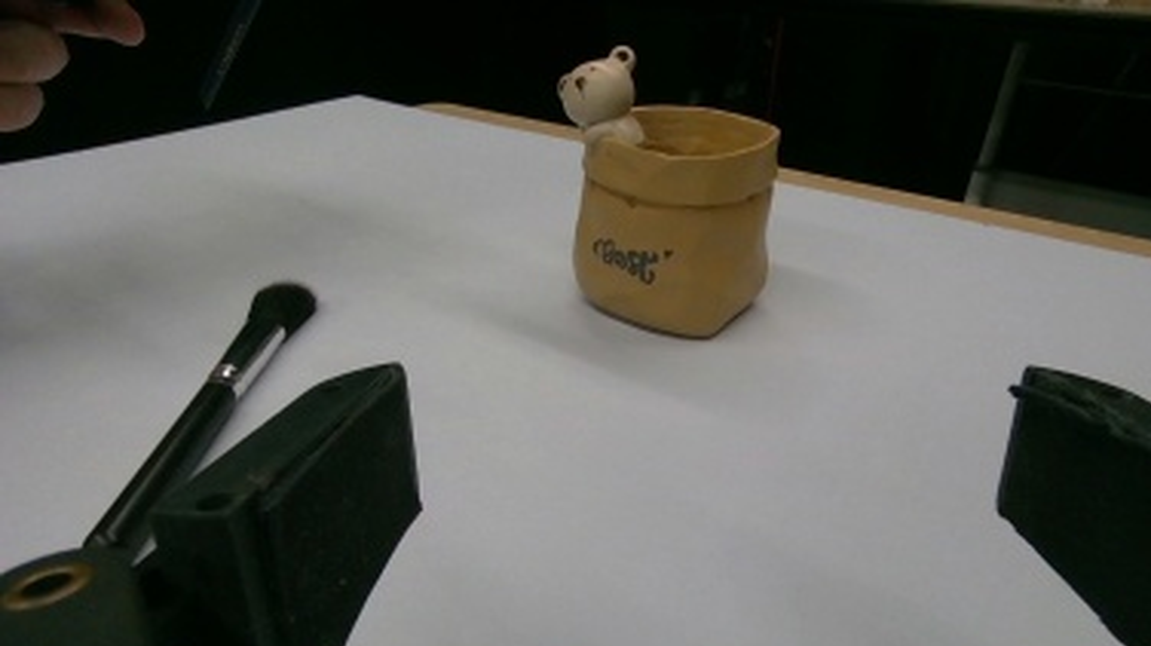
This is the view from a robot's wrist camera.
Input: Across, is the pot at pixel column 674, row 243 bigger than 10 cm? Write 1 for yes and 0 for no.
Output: 0
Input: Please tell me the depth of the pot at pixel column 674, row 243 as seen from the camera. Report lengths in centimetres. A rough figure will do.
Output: The pot at pixel column 674, row 243 sits 26 cm from the camera.
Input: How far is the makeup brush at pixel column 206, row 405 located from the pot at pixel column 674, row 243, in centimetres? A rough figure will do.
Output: The real-world distance between the makeup brush at pixel column 206, row 405 and the pot at pixel column 674, row 243 is approximately 17 cm.
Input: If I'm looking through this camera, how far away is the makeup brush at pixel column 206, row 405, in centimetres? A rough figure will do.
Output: The distance from the camera to the makeup brush at pixel column 206, row 405 is 22 cm.
